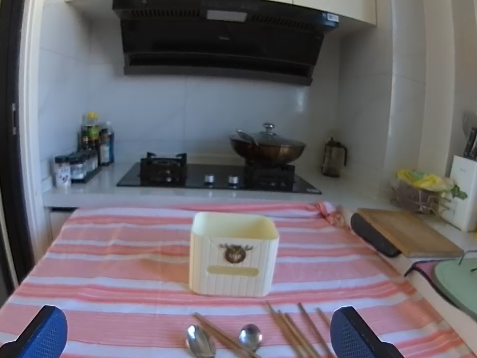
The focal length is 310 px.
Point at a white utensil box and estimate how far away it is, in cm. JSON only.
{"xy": [232, 248], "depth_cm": 54.8}
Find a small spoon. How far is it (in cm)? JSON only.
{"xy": [198, 343], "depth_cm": 43.9}
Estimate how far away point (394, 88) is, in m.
0.949
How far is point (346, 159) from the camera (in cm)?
135.7
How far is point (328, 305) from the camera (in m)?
0.556
